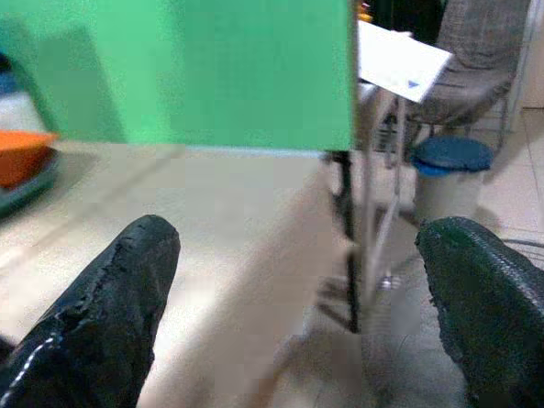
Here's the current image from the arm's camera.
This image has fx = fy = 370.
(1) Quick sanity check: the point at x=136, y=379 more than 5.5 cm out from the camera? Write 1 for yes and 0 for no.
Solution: 1
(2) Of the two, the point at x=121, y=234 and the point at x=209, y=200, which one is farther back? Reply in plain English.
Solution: The point at x=209, y=200 is the farther one.
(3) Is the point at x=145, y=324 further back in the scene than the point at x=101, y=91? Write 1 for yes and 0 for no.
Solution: 0
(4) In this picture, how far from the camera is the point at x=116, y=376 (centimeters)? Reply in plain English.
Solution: About 6.6 cm.
